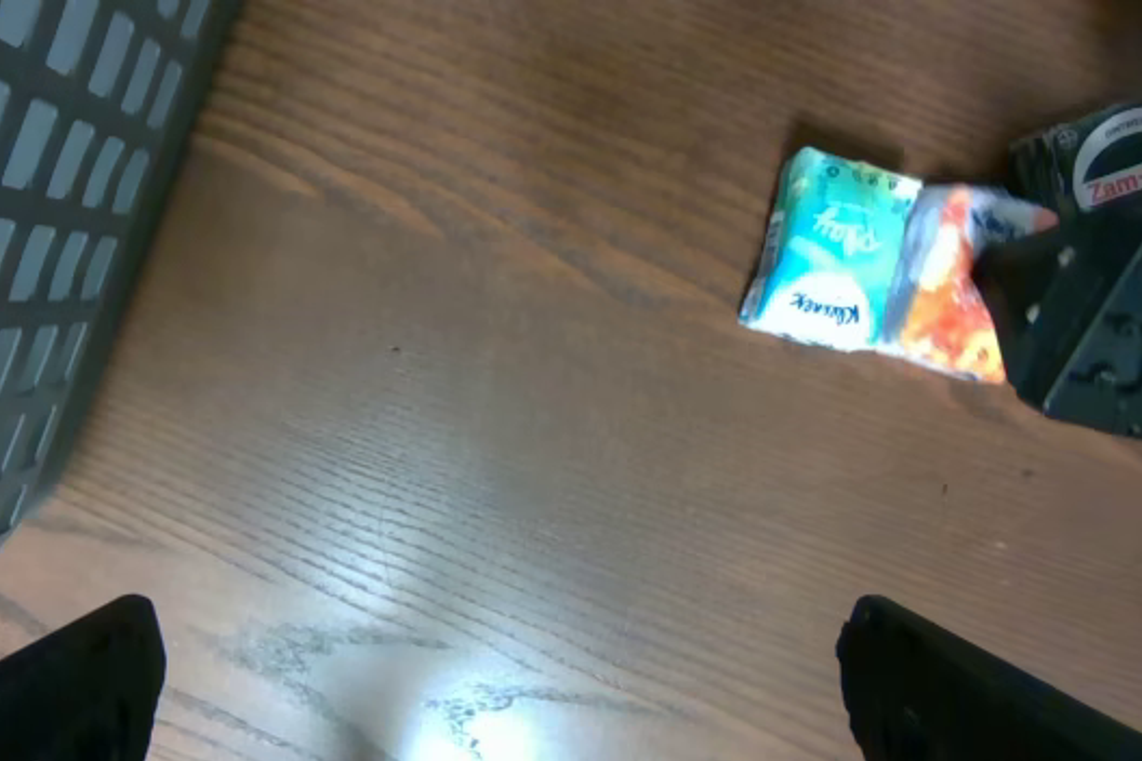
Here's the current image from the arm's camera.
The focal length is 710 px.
[request] How much length does the green packet have?
[reply] ~0.075 meters
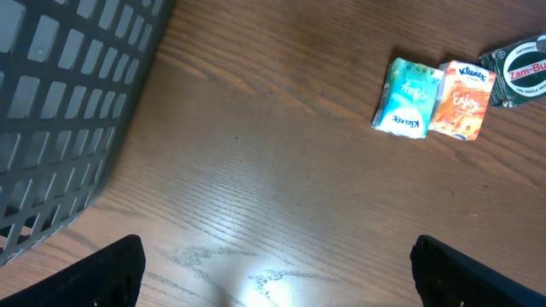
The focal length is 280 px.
[request] How much length does the packet at (x=410, y=89) have?
[reply] ~0.075 meters
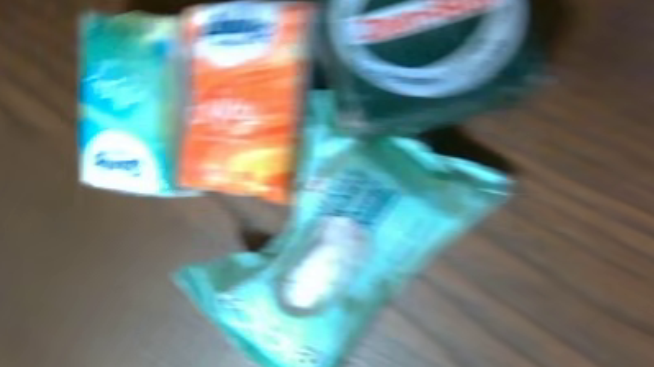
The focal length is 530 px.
[request] How much length does the teal wipes packet at (x=130, y=63) have?
[reply] ~0.072 meters
